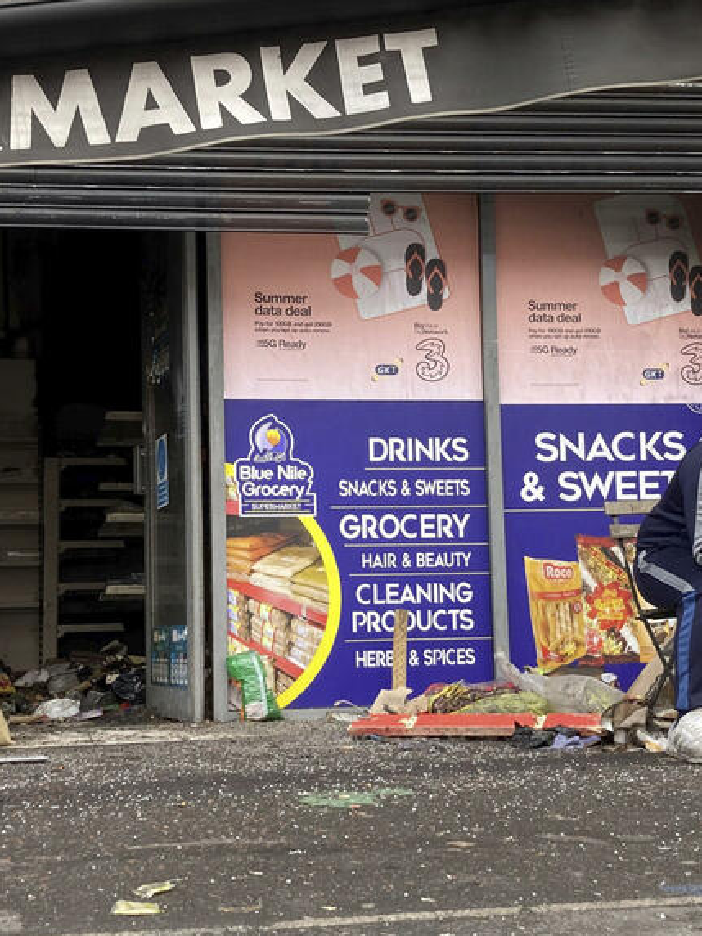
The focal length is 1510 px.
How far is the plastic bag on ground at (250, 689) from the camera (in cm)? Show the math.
Endpoints: (243, 651), (262, 721)
True span ≈ 35.5 cm
Apparent span = √((262 − 243)² + (721 − 651)²) = 73 px
Depth = focal length × true span ÷ apparent span = 1510 × 35.5 ÷ 73 = 734.3 cm
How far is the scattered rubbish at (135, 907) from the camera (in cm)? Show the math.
Endpoints: (111, 907), (161, 909)
True span ≈ 10.8 cm
Apparent span = √((161 − 111)² + (909 − 907)²) = 50 px
Depth = focal length × true span ÷ apparent span = 1510 × 10.8 ÷ 50 = 326.2 cm
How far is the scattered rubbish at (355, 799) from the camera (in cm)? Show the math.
Endpoints: (298, 800), (413, 793)
True span ≈ 36.3 cm
Apparent span = √((413 − 298)² + (800 − 793)²) = 115 px
Depth = focal length × true span ÷ apparent span = 1510 × 36.3 ÷ 115 = 476.6 cm
